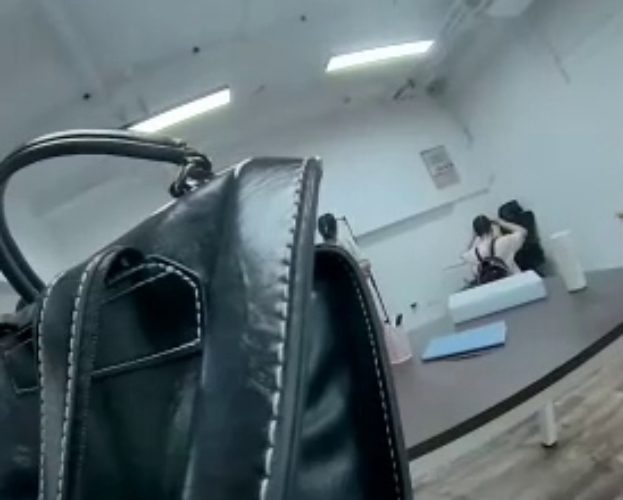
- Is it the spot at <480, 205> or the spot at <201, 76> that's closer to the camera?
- The spot at <201, 76>.
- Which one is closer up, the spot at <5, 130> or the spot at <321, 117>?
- The spot at <5, 130>.
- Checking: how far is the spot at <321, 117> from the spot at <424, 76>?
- 1.51 m.
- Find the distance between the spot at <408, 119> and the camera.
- 4.87 m.
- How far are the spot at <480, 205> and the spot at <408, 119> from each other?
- 1.48 m.
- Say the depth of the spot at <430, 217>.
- 4.65 m.
